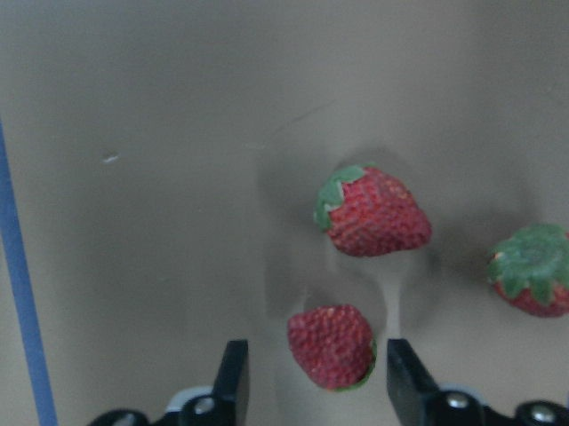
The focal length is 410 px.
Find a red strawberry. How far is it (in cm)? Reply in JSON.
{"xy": [331, 337], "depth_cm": 15.1}
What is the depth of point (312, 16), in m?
0.148
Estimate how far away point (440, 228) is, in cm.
15.9
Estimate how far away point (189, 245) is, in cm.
17.0
